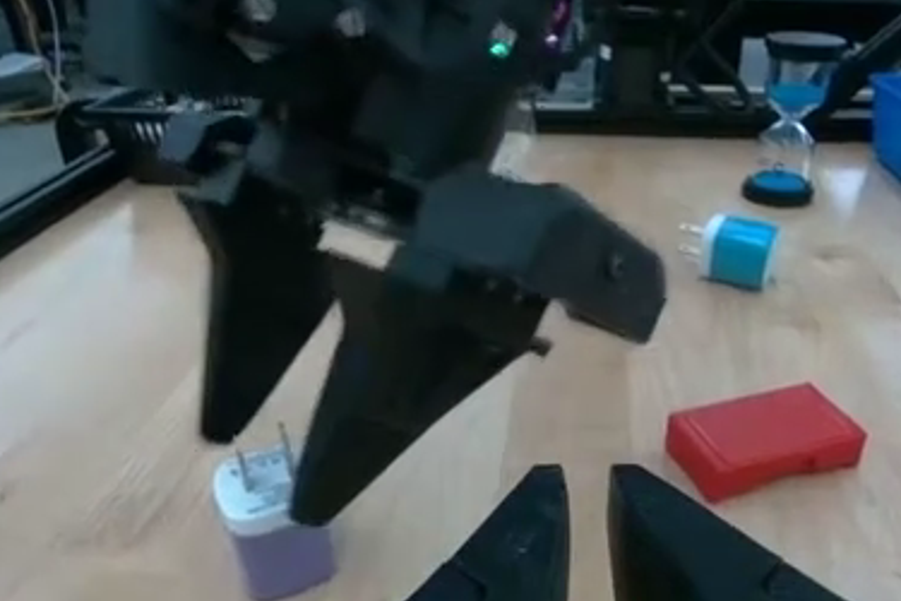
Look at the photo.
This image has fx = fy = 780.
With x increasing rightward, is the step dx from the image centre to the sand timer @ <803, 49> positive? Yes
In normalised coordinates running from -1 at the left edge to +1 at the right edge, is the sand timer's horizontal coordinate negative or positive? Positive
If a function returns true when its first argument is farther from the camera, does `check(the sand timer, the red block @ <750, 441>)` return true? Yes
